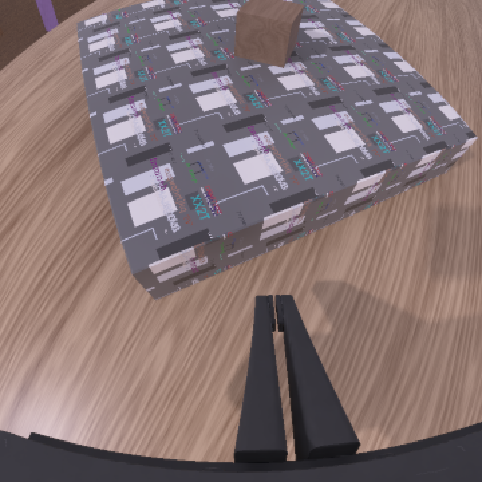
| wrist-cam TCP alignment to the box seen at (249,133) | Left: 0.008 metres, up: 0.054 metres. |
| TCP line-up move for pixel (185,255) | Left: 0.035 metres, up: 0.013 metres. |
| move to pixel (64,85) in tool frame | Left: 0.171 metres, up: 0.096 metres, forward: 0.166 metres. |
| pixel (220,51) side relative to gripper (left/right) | Left. |
